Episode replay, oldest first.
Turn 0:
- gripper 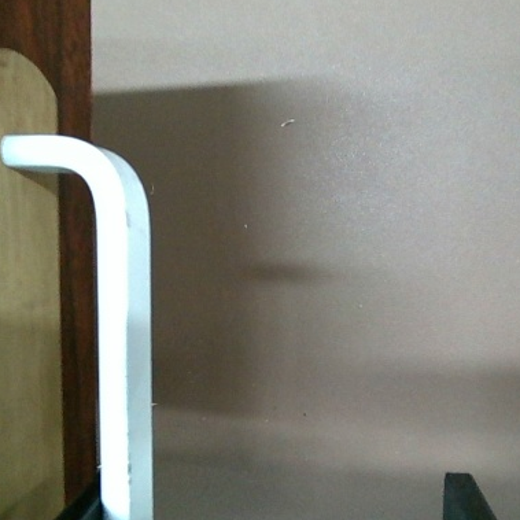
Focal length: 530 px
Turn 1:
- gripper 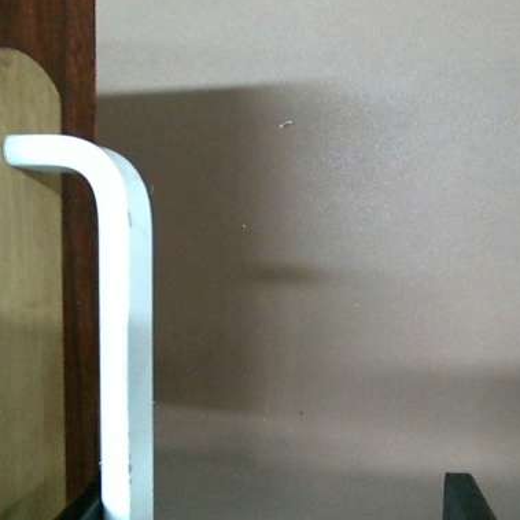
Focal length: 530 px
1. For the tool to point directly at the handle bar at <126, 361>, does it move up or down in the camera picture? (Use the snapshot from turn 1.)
up
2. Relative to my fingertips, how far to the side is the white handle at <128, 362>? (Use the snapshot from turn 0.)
left 0.033 m
